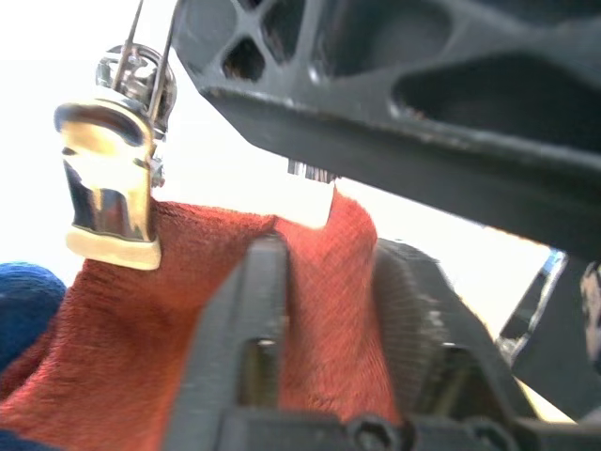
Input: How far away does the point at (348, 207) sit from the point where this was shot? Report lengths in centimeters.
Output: 8.3
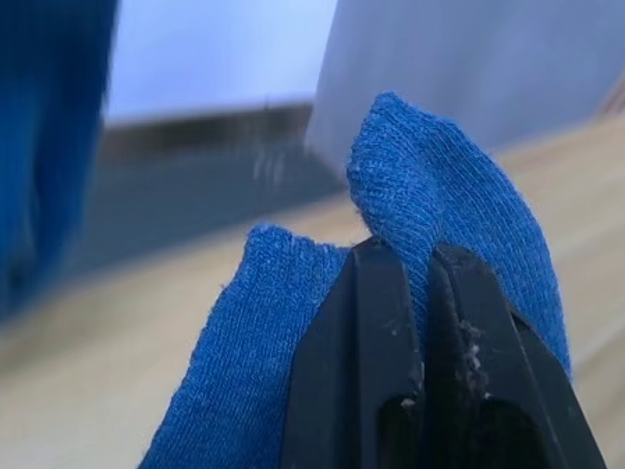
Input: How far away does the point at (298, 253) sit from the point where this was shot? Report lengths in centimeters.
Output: 10.7
